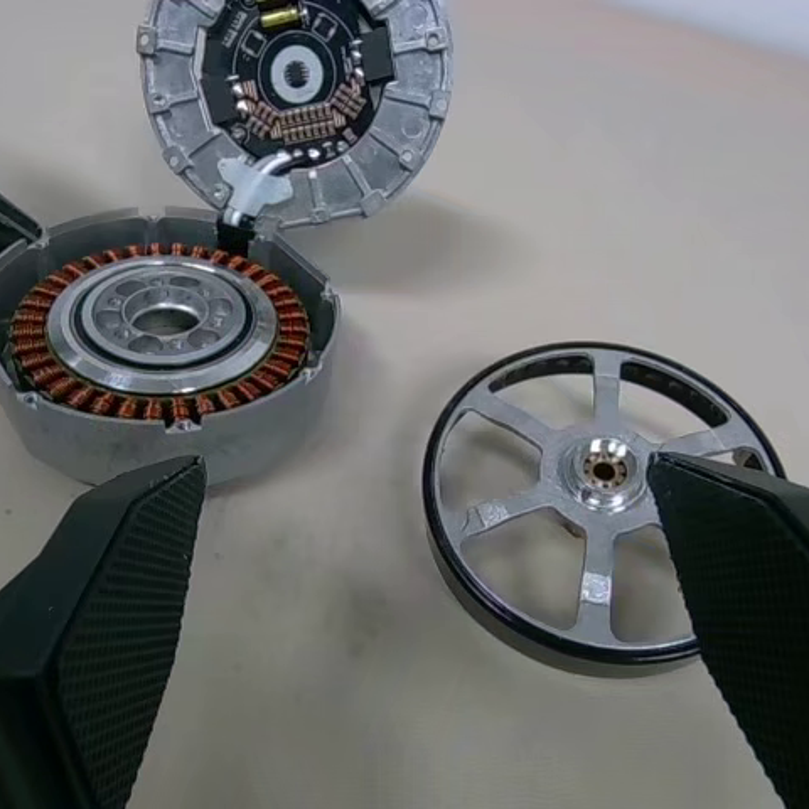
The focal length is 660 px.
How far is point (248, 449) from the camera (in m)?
0.16
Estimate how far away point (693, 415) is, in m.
0.20
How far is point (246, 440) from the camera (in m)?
0.16
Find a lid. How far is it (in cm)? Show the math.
Pixel: (297, 110)
Edges: (150, 115), (445, 115)
Span in the image = 445 - 150 = 295 px
Actual span: about 8.9 cm
Depth = focal length * actual span / span in the image = 660 * 8.9 / 295 = 19.9 cm
